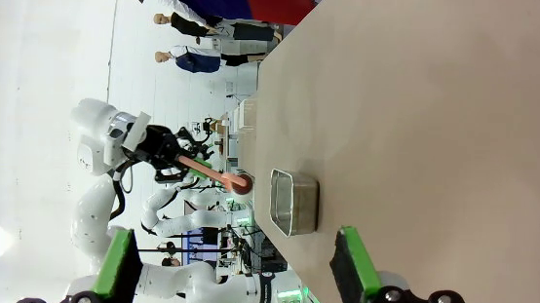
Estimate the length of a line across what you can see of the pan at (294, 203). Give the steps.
True size ≈ 12.0 cm
Edge pixels: (293, 235), (295, 173)
Apparent size = √((295 − 293)² + (235 − 173)²) = 62 px
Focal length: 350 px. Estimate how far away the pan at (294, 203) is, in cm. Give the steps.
Depth = focal length × true size ÷ apparent size = 350 × 12.0 ÷ 62 = 67.7 cm
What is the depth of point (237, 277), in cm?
112.7
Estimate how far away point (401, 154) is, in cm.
40.2
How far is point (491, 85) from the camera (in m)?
0.25
